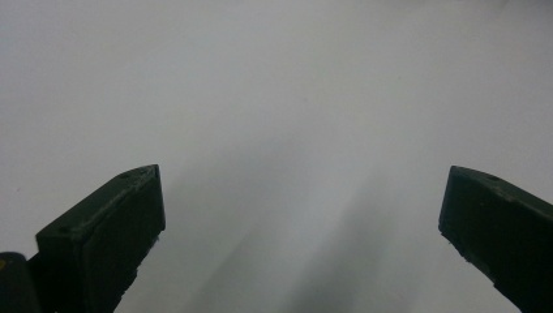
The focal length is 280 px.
Tell which is farther away: the surface at (x=431, y=232) or the surface at (x=295, y=140). Format: JSON

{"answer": "surface at (x=295, y=140)"}

Tell which is farther away: the surface at (x=304, y=287) or the surface at (x=471, y=241). Format: JSON

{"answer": "surface at (x=304, y=287)"}

Tell which is farther away: the surface at (x=74, y=54) or the surface at (x=269, y=129). Format: JSON

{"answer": "surface at (x=74, y=54)"}

Is it more than 0.25 m from the camera to the surface at (x=358, y=108)? Format: JSON

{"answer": false}

